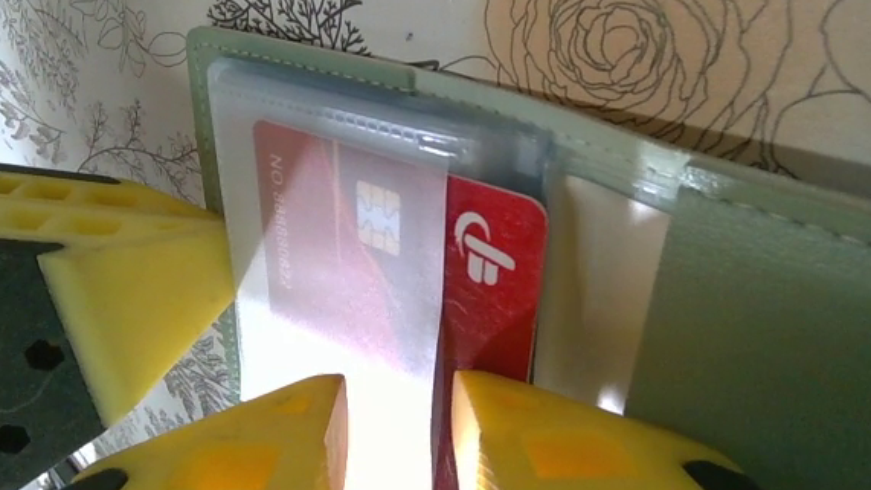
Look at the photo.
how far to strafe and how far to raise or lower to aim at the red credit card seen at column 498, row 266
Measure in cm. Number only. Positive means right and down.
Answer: (+1.3, -2.6)
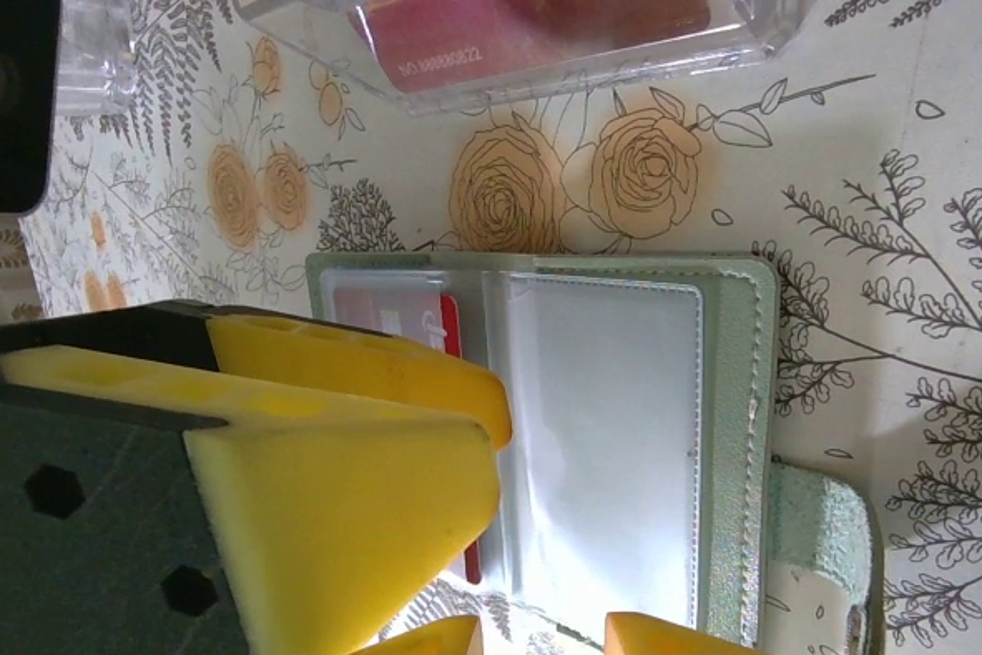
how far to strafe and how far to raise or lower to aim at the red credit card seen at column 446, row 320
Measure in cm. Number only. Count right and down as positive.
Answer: (-2.4, -1.8)
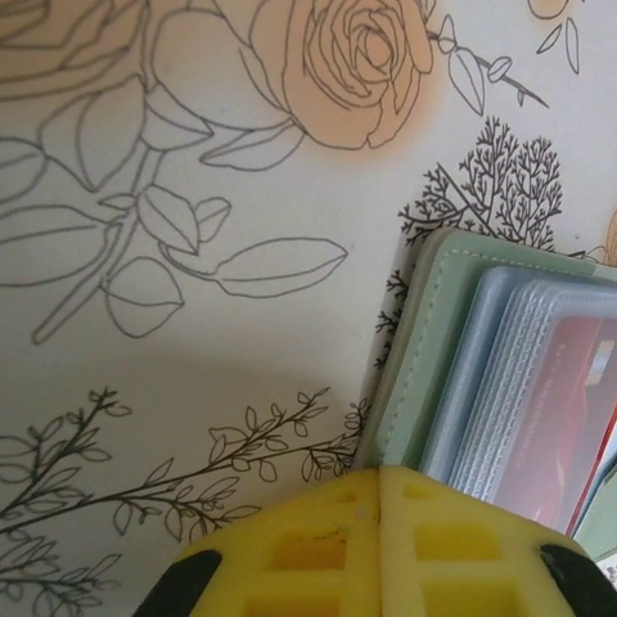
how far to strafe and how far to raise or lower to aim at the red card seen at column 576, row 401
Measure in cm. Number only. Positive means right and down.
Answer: (+4.2, -0.7)
